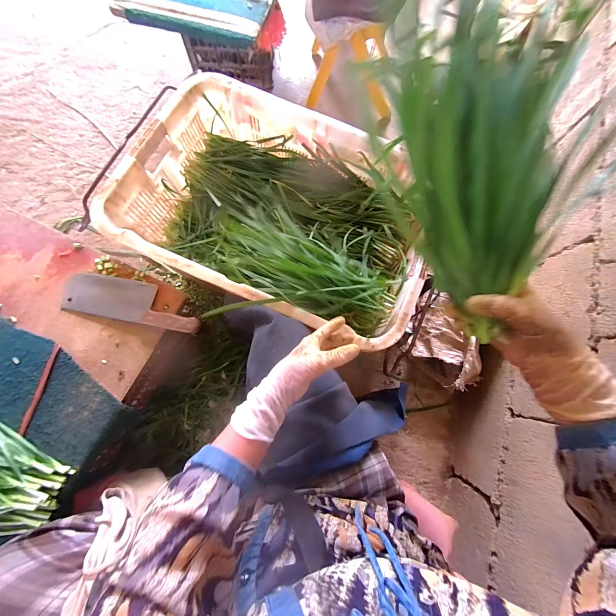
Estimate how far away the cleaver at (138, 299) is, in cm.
54.2
